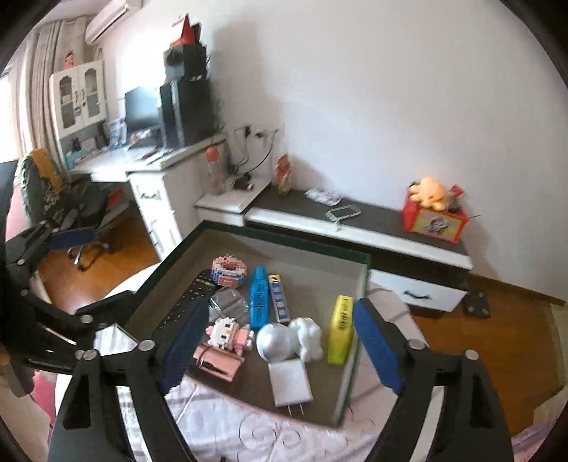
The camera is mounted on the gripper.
Need to know the nearer one: the blue marker at (259, 297) or pixel (416, 322).
The blue marker at (259, 297).
Hey, which is nearer the camera, pixel (453, 275) or the donut at (229, 271)?
The donut at (229, 271).
Is the separation between the blue box at (279, 299) and the camera under 54 cm?
Yes.
Does pixel (335, 299) or pixel (446, 132) sit farther from the camera?
Pixel (446, 132).
what is distance between pixel (98, 253) and the donut at (229, 271)
Roughly is fine.
182 cm.
Is the camera closer to pixel (374, 164) than to pixel (98, 253)?
Yes.
How far back from the lens is pixel (200, 153)? Roughly is fine.
102 cm.
